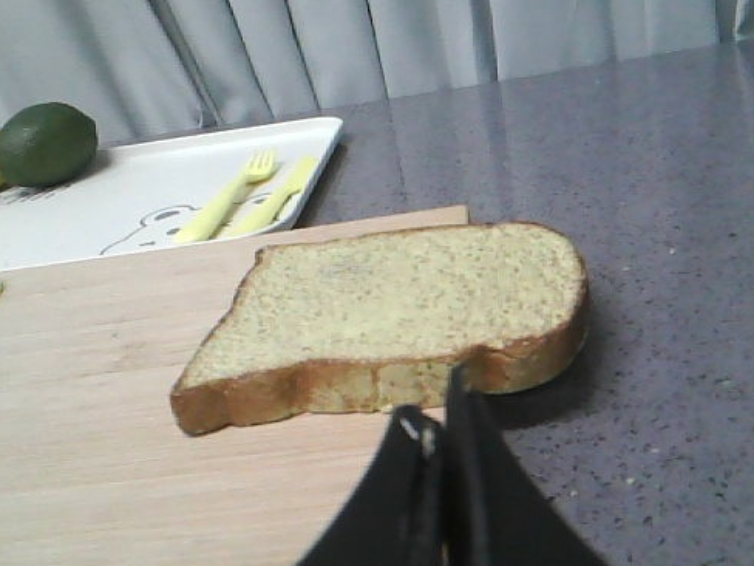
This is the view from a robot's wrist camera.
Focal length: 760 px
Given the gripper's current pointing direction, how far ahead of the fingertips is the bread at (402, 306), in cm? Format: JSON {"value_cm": 15.7}
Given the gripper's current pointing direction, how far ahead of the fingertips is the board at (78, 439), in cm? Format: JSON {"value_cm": 13.1}
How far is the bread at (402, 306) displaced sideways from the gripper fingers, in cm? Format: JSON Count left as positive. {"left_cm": 1.3}
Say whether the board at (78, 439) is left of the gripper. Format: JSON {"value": true}
